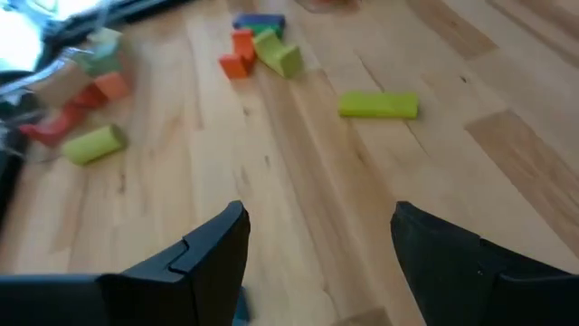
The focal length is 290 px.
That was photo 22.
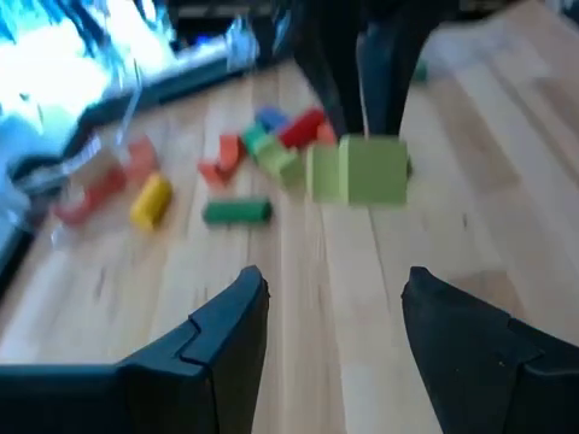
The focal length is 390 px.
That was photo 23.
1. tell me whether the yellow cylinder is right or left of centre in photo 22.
Left.
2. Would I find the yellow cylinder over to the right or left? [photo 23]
Left.
